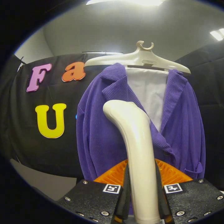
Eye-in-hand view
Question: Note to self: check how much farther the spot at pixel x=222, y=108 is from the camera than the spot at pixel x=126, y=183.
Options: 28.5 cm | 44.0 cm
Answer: 28.5 cm

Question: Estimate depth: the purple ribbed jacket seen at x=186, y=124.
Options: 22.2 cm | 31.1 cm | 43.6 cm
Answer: 22.2 cm

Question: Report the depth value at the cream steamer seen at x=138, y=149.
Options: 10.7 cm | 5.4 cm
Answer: 10.7 cm

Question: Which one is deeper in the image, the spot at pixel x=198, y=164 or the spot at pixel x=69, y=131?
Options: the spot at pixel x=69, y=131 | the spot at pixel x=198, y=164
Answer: the spot at pixel x=69, y=131

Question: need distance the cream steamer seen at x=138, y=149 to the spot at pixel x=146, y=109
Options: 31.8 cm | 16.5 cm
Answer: 16.5 cm

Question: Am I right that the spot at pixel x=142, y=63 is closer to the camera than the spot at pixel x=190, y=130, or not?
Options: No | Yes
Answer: No

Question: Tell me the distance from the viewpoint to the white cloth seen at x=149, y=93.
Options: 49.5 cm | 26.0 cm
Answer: 26.0 cm

